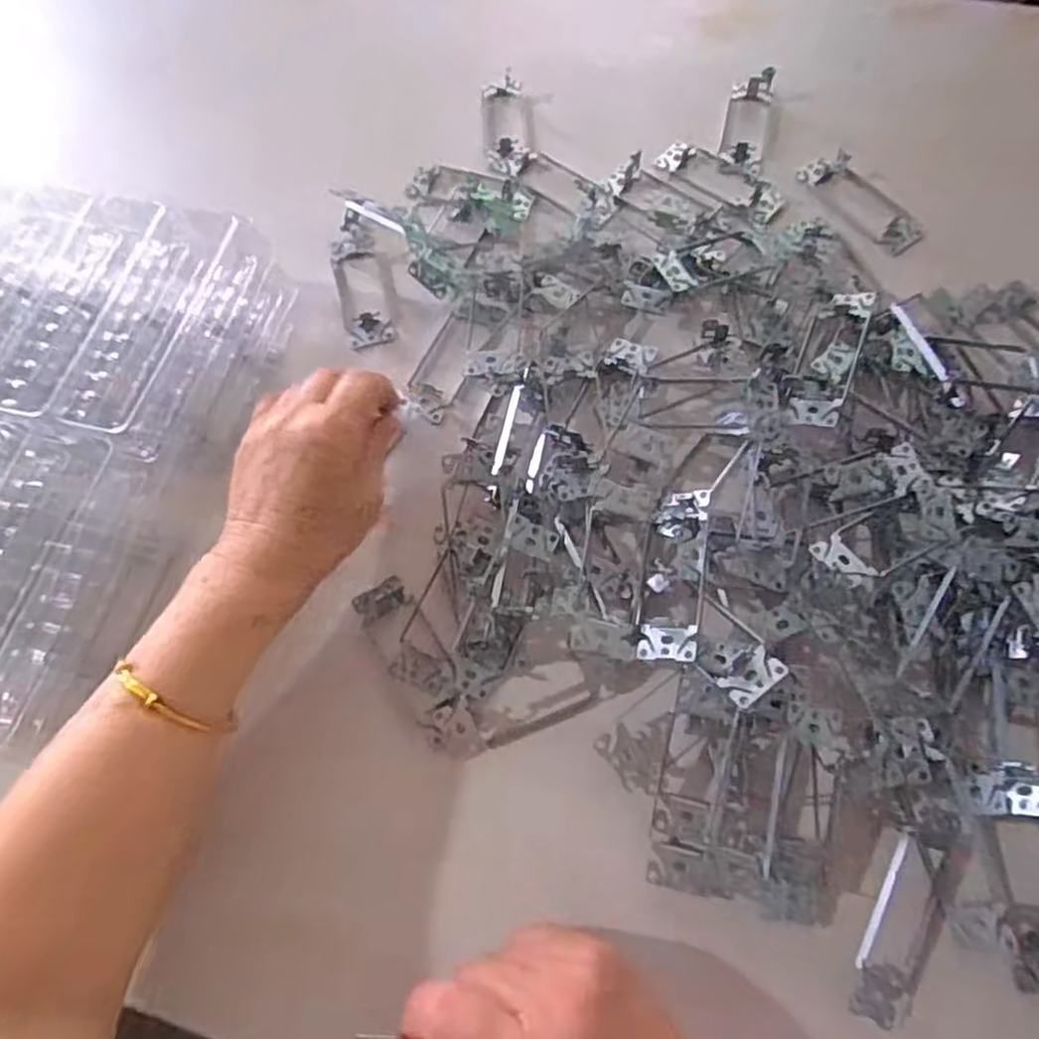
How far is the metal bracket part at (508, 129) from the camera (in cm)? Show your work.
Endpoints: (509, 71), (509, 175)
Real size ≈ 8.8 cm
Apparent size = 175 - 71 = 104 px
Focal length ≈ 710 px
Distance = focal length · real size / apparent size = 710 · 8.8 / 104 = 60.1 cm
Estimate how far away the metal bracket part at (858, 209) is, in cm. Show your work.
Endpoints: (812, 159), (916, 245)
Real size ≈ 10.2 cm
Apparent size = √((916 - 812)² + (245 - 159)²) = 135 px
Distance = focal length · real size / apparent size = 710 · 10.2 / 135 = 53.6 cm
